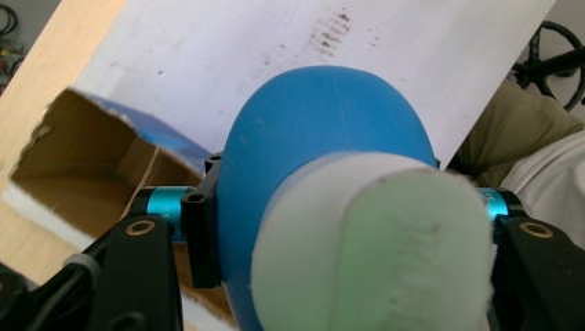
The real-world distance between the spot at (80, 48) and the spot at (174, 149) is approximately twenty-eight centimetres.
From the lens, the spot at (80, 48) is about forty-two centimetres away.
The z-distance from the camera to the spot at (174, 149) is twenty-eight centimetres.
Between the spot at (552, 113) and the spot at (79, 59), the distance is seventy-seven centimetres.
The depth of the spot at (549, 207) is forty-four centimetres.
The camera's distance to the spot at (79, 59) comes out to forty-two centimetres.
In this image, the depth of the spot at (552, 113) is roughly fifty-two centimetres.
